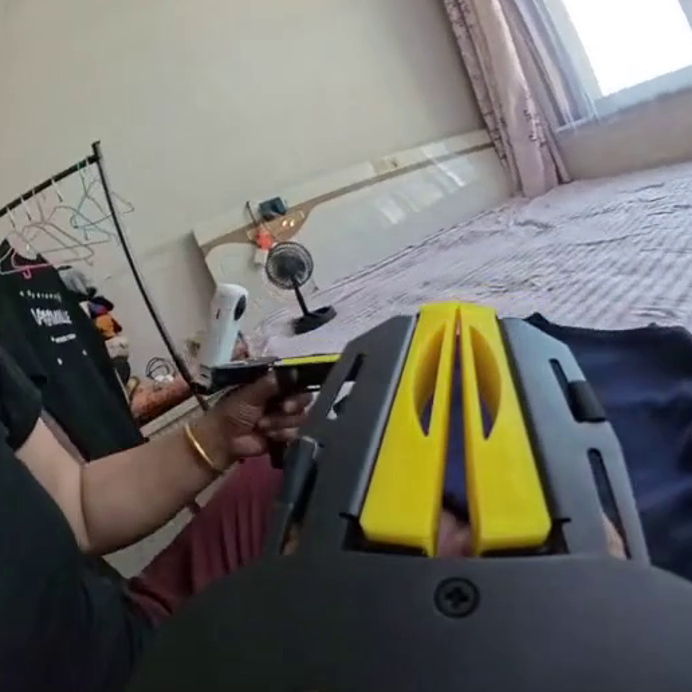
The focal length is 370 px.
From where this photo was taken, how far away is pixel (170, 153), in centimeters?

I'd say 188.5 cm.

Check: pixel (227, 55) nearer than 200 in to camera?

yes

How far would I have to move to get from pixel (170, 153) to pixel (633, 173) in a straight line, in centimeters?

It comes to 268.9 cm.

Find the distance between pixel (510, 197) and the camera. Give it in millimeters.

It's roughly 2449 mm from the lens.

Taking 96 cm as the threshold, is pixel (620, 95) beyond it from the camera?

yes

